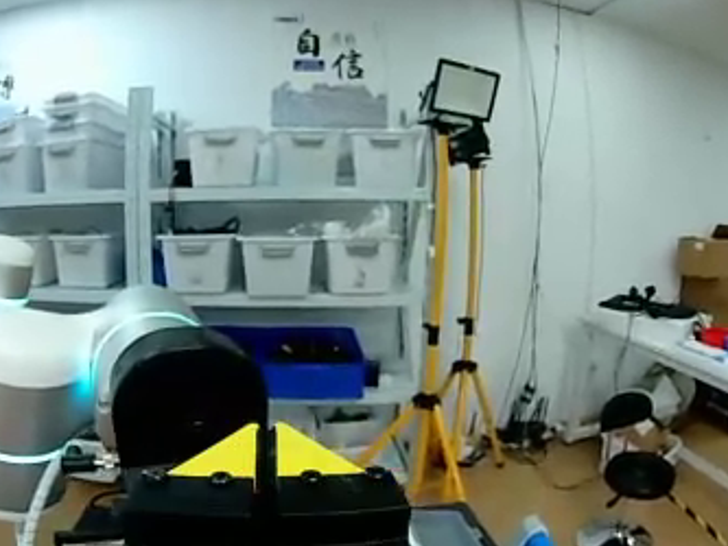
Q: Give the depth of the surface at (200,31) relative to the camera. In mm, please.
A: 2082 mm
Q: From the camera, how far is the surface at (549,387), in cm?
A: 267.1 cm
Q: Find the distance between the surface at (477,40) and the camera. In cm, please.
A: 234.9 cm
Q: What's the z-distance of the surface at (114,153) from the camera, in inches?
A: 70.6 in
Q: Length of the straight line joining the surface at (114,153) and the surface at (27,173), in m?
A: 0.415 m
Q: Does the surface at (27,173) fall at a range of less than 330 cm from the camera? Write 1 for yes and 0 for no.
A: 1
